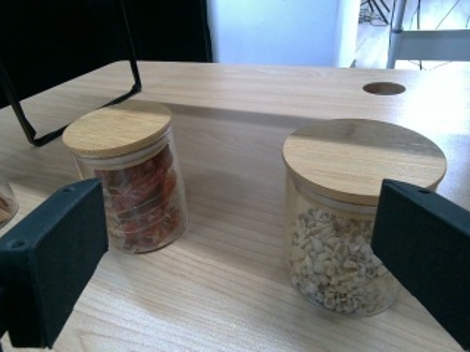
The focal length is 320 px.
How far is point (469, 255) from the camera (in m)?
0.063
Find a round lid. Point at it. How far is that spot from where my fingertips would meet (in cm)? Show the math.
Where the fingertips would meet: at (235, 200), depth ~ 11.2 cm
Round lid: at (342, 153), depth ~ 14.5 cm
Forward = object depth - fingertip depth = 14.5 - 11.2 = 3.3 cm
Right of the fingertips ~ 5.2 cm
Down from the fingertips ~ -1.9 cm
Distance = sqrt(forward**2 + right**2 + down**2) = sqrt(3.3**2 + 5.2**2 + (-1.9)**2) = 6.4 cm
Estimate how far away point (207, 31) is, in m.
1.749
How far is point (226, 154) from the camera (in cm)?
31.8
